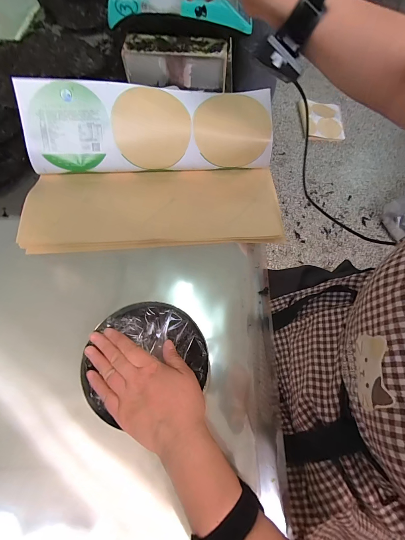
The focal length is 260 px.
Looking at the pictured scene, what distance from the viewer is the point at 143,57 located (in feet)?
2.04

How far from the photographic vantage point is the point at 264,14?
34.8cm

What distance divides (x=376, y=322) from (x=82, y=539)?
0.41 meters

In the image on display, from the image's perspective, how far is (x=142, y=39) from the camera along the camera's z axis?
2.076 feet

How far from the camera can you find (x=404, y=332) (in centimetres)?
21.1

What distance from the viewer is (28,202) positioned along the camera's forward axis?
0.50 metres

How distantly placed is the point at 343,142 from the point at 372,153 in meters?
0.17

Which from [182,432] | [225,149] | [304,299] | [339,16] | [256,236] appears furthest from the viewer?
[225,149]

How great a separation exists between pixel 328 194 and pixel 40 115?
129.2cm

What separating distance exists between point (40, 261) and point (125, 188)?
21.4cm

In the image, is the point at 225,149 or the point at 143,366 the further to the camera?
the point at 225,149

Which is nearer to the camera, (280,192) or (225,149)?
(225,149)

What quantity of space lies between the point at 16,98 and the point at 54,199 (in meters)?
0.19

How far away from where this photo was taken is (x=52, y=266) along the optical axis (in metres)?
0.47

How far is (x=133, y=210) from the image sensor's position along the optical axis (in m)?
0.51

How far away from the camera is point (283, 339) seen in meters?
0.43

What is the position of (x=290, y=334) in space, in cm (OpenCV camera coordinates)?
(14.3, 10.3, 41.9)

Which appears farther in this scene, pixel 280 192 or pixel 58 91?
pixel 280 192

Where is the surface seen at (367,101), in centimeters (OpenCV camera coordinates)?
(24.2, -24.7, 37.9)

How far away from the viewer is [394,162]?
1429 mm

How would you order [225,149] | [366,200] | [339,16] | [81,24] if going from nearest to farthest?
[339,16]
[225,149]
[81,24]
[366,200]

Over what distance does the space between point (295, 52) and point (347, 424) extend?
484 mm

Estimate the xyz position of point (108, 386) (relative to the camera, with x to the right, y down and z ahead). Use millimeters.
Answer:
(-119, 147, 327)
